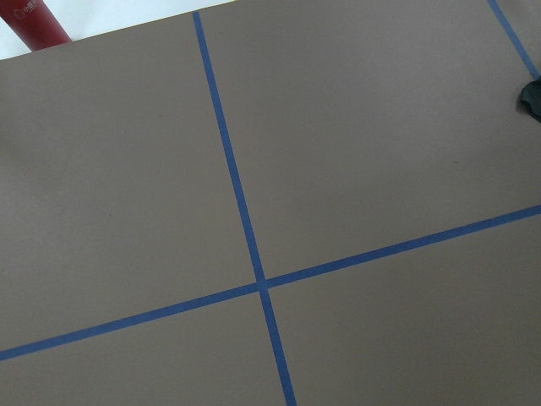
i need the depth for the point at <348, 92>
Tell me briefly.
Its depth is about 19.8 inches.

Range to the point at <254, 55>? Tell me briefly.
I'd estimate 20.8 inches.

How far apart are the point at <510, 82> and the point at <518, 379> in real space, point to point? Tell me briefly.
Around 13.8 inches, point to point.

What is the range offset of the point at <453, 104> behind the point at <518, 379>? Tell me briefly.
4.0 inches, approximately.

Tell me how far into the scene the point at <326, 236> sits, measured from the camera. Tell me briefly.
17.5 inches, roughly.

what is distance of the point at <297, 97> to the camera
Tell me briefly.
The camera is 19.8 inches from the point at <297, 97>.

